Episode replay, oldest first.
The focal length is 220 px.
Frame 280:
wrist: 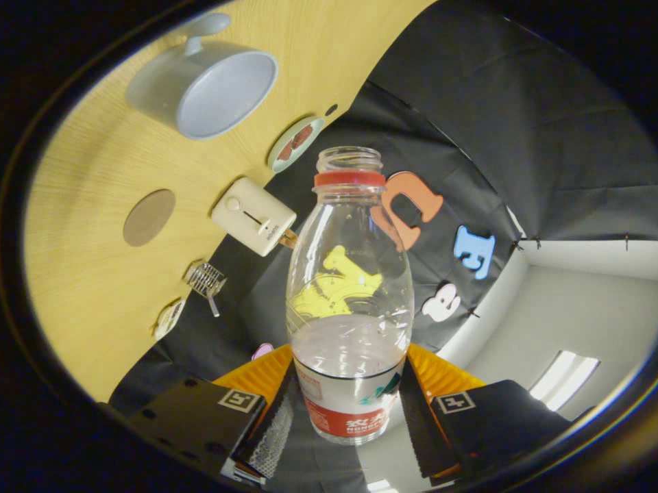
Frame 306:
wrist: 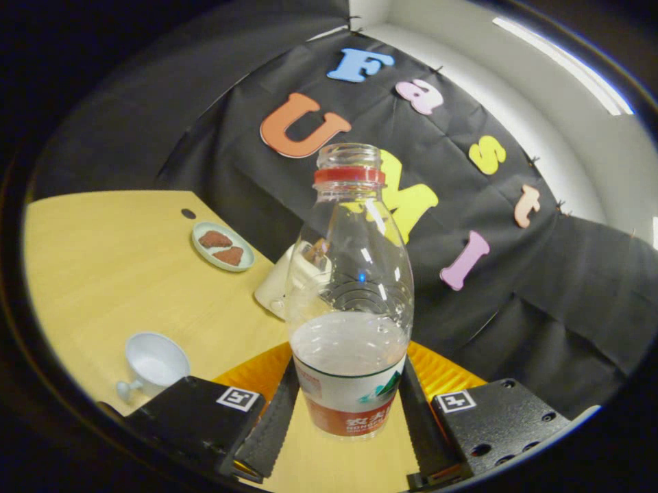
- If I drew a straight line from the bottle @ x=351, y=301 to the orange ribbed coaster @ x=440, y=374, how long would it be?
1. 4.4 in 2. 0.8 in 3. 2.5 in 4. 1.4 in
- 3
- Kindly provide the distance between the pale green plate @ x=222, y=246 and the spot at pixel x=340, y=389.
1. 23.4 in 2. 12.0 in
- 1
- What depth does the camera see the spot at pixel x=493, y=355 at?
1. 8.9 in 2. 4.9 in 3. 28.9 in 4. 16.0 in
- 3
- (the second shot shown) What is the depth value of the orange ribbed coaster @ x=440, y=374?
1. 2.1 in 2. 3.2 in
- 2
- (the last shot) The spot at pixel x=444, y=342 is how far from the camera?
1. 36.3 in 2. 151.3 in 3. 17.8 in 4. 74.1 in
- 1
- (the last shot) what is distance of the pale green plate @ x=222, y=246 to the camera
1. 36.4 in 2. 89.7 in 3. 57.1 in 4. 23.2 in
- 4
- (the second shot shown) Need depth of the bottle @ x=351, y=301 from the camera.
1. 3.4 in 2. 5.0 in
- 1
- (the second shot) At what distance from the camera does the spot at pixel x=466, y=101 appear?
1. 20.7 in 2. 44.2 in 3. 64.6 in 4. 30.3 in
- 4
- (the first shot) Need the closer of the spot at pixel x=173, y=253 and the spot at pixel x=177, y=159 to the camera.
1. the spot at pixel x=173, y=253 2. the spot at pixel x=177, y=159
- 2
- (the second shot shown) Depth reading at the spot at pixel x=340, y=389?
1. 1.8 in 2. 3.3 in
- 2
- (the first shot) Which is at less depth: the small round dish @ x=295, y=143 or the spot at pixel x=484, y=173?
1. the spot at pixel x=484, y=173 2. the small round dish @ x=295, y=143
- 2
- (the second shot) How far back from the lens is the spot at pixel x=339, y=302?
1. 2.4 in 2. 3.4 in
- 2
